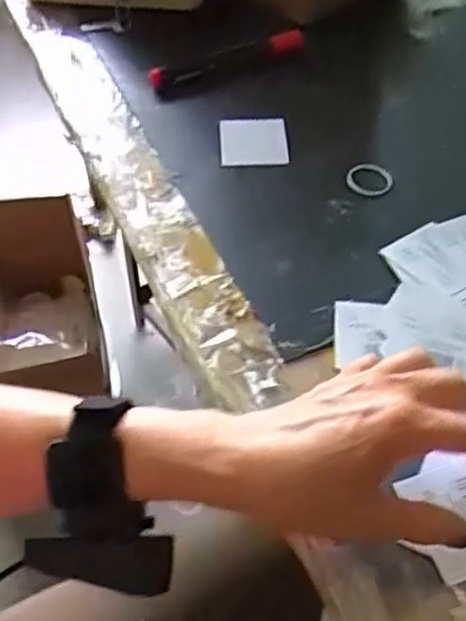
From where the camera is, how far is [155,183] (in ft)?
1.74

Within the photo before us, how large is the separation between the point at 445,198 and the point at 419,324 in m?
0.12

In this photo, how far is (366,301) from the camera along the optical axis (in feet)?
1.48

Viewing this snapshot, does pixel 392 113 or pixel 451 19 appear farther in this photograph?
pixel 451 19

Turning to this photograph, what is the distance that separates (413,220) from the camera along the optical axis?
49.9 cm

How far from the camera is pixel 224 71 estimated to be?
634 millimetres

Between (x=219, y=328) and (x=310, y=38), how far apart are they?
38.7cm

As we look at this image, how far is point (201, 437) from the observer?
0.31 m

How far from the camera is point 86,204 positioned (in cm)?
160.9

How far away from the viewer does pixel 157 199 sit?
52.0 centimetres

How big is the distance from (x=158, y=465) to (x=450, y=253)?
271mm

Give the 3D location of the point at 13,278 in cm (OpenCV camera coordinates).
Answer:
(-34.0, -4.9, 105.9)

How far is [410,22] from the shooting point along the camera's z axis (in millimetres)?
670

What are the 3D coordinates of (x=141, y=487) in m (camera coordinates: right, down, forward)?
(-0.042, 0.080, 0.309)

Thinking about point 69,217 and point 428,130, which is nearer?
point 428,130

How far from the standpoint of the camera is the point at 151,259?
480 millimetres

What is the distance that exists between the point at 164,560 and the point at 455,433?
0.15 meters

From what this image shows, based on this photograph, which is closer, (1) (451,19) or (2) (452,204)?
(2) (452,204)

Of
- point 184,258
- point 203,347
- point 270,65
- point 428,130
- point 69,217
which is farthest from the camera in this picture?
point 69,217

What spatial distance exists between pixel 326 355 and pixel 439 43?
15.72 inches

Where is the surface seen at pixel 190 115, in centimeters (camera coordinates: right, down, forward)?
(-3.6, -16.2, 58.2)

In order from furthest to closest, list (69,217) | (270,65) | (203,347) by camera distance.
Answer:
(69,217)
(270,65)
(203,347)

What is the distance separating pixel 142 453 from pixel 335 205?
272 millimetres
